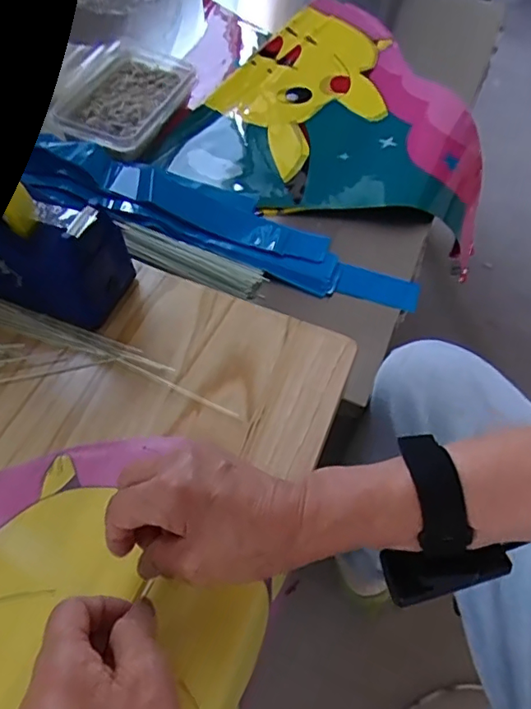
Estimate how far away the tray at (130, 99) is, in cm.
66.4
